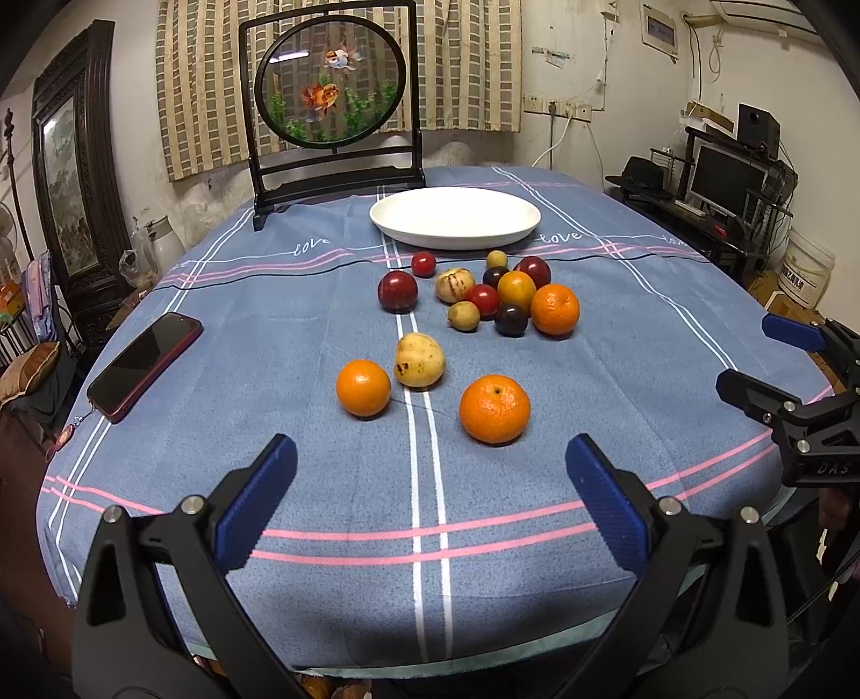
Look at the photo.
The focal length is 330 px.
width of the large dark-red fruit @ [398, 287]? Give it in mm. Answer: 37 mm
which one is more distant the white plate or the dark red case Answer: the white plate
